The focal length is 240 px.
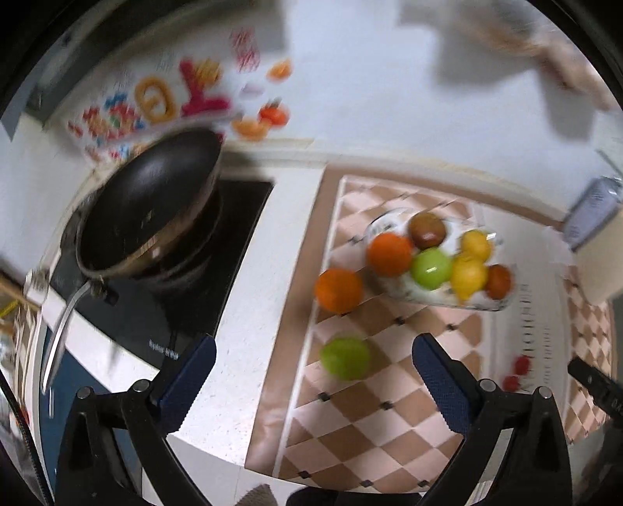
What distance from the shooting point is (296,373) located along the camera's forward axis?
293 mm

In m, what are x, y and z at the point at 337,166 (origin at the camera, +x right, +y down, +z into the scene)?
(0.051, -0.202, 0.465)

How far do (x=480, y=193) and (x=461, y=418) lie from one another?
520 millimetres

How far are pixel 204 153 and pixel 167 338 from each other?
0.31 m

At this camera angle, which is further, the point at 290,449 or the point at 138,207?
the point at 138,207

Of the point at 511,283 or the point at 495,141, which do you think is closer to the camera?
the point at 511,283

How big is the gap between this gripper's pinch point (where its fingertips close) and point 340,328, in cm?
19.8

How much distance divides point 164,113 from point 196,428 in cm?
62.9

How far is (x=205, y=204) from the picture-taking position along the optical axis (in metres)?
0.29

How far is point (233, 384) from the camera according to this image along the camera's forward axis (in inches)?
11.35

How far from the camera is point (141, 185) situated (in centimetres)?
37.6

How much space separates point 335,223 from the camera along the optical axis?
0.40 m

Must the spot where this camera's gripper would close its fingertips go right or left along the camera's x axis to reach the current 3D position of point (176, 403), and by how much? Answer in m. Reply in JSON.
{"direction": "left", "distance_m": 0.049}

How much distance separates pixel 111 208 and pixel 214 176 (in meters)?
0.27

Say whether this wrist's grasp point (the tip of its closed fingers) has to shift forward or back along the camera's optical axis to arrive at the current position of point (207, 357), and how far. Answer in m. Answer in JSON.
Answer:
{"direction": "back", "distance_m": 0.038}

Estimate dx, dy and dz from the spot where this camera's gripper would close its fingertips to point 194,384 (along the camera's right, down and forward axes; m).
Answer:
(-0.048, 0.014, -0.051)

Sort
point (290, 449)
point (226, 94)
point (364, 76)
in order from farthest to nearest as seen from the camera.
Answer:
point (226, 94) → point (364, 76) → point (290, 449)

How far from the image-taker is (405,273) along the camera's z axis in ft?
1.11

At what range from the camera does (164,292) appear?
14.03 inches

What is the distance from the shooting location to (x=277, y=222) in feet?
1.34

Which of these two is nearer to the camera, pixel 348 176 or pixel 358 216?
pixel 358 216

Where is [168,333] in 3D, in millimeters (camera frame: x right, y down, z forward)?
(-232, 111, 323)

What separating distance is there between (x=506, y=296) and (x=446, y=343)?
13.0 centimetres

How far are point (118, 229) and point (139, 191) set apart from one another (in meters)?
0.09

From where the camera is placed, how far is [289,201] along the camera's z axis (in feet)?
1.41

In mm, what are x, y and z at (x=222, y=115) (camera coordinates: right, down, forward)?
(-188, -309, 401)

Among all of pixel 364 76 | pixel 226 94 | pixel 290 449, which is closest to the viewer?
pixel 290 449
